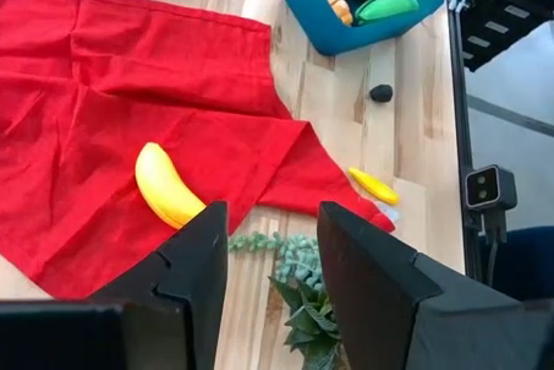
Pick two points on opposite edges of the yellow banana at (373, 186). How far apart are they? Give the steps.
True span ≈ 6.4 cm
Edges: (348, 169), (396, 201)
Span in pixels = √((396 - 348)² + (201 - 169)²) = 58 px
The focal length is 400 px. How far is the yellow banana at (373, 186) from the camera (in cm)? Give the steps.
Depth = focal length × true span / span in pixels = 400 × 6.4 / 58 = 44.1 cm
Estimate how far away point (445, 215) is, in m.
0.472
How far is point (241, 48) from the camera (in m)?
0.477
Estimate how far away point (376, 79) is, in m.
0.522
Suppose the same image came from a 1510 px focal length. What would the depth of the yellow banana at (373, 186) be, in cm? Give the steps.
Depth = focal length × true span / span in pixels = 1510 × 6.4 / 58 = 166.6 cm
